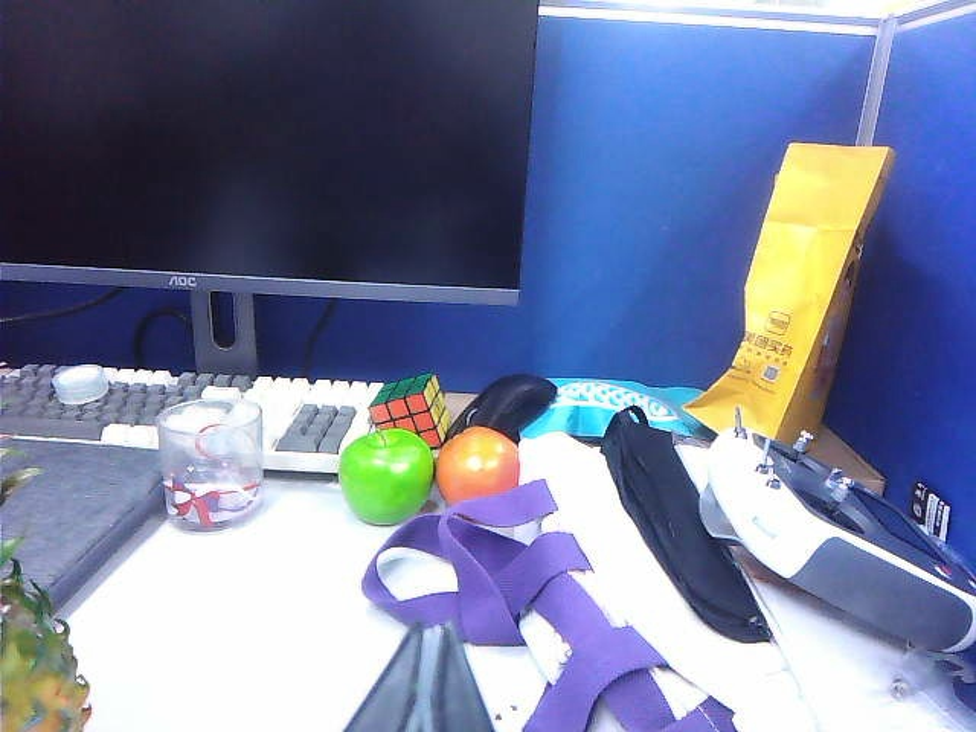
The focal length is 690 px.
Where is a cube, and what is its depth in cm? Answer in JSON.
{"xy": [407, 410], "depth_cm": 65.5}
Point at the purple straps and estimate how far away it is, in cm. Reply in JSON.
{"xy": [504, 587], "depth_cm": 45.6}
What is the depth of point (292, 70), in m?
0.587
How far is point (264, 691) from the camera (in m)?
0.402
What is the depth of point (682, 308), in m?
0.785
